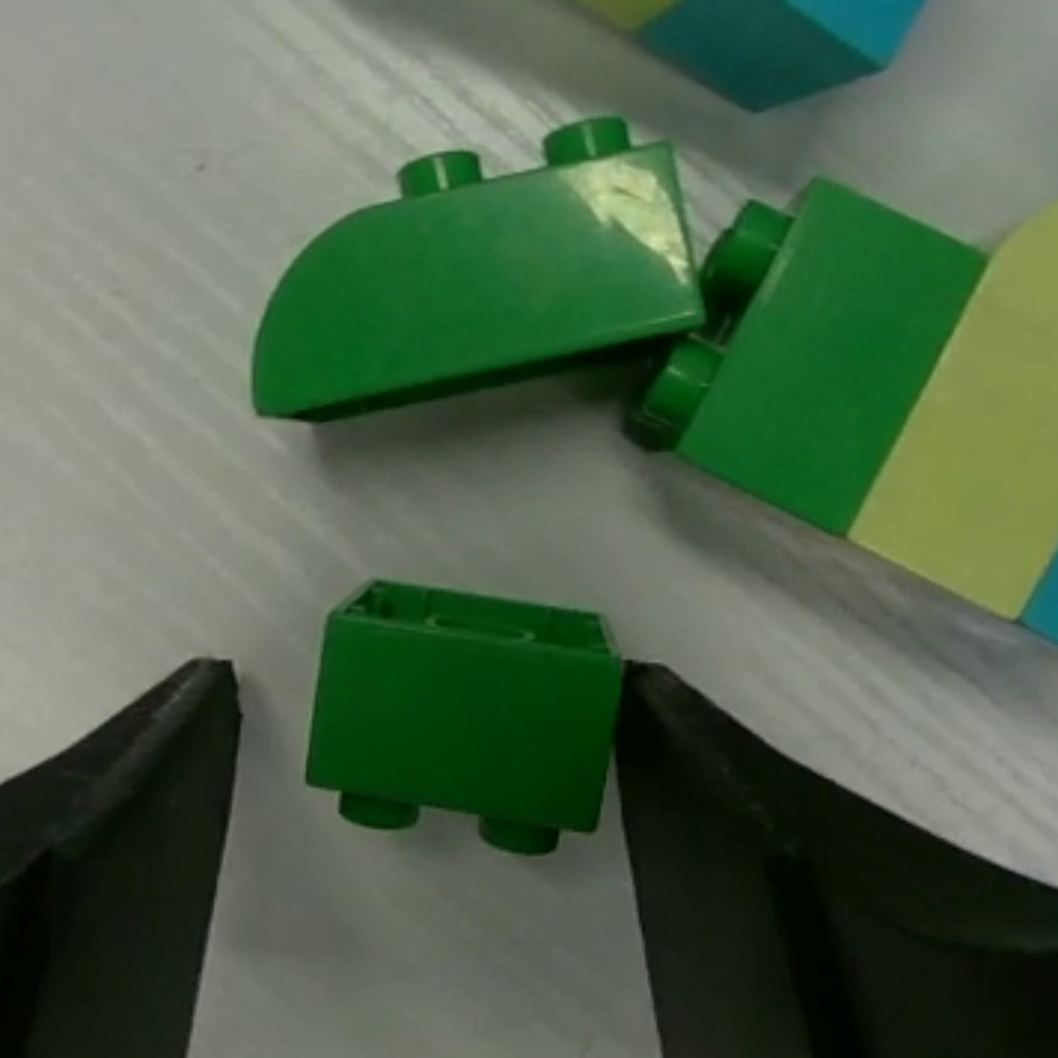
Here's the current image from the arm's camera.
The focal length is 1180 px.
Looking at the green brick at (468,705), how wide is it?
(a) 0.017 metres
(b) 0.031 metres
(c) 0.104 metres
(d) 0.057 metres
b
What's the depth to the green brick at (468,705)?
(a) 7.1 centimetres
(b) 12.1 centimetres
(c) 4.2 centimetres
b
